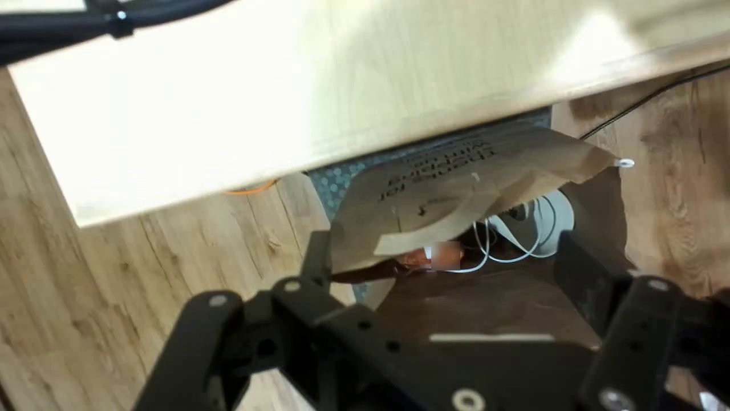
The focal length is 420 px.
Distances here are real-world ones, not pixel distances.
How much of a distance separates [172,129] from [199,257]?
100.3cm

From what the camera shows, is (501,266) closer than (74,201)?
No

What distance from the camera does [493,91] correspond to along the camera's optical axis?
15.81 inches

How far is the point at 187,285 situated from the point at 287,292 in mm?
1442

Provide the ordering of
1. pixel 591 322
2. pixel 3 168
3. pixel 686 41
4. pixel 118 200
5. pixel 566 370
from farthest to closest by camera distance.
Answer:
pixel 3 168, pixel 118 200, pixel 686 41, pixel 591 322, pixel 566 370

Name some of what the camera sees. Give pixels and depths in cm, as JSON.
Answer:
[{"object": "bag", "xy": [434, 182], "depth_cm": 47.7}]

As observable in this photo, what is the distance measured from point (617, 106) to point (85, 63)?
1.196m

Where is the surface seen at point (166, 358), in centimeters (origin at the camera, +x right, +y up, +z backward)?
(-4.2, -3.2, -8.7)

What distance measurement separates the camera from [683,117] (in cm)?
111.6

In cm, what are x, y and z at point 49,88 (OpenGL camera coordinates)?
(-35.4, 13.2, -46.6)

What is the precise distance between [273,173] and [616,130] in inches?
41.66

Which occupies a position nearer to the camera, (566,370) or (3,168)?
(566,370)

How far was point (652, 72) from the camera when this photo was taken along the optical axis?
38.5cm

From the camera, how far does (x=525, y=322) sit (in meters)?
0.428

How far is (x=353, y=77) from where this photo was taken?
41.6cm

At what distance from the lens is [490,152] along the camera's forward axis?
1.756 feet

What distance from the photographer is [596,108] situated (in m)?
1.139

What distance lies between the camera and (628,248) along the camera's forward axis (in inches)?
48.36
